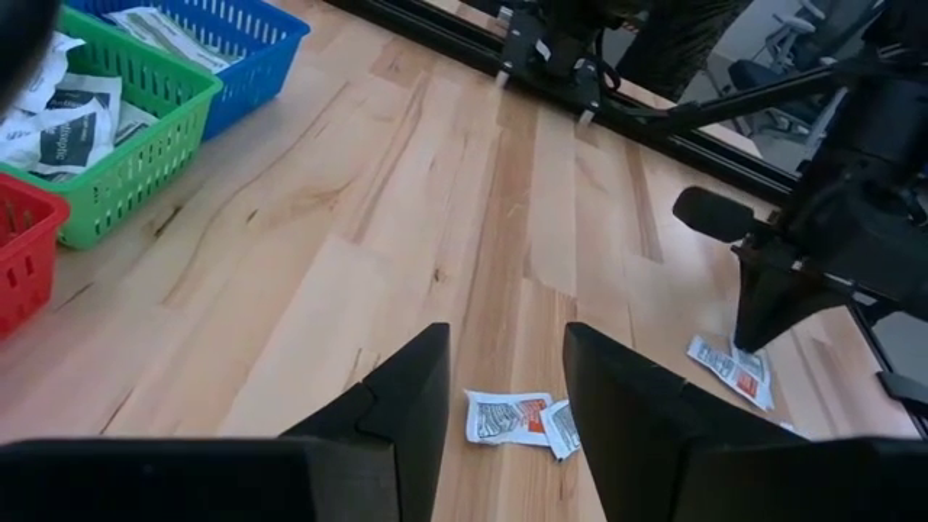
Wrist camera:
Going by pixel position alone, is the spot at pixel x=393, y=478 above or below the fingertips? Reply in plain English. The spot at pixel x=393, y=478 appears below the fingertips in the photo.
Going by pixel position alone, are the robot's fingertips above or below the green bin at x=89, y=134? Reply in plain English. The robot's fingertips appear below the green bin at x=89, y=134 in the image.
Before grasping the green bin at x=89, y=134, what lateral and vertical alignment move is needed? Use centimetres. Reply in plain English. Jog 19.7 centimetres to the left and 3.8 centimetres up.
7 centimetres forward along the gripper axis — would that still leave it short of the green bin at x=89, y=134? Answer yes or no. yes
